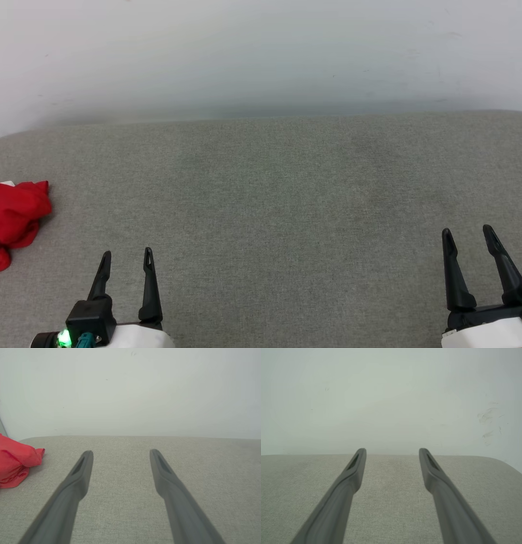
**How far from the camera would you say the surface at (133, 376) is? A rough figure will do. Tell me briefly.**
Roughly 571 millimetres from the viewpoint.

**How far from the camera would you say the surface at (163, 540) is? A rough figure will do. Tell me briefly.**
About 192 millimetres from the camera.

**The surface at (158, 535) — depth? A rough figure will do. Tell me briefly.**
Somewhere near 198 millimetres.

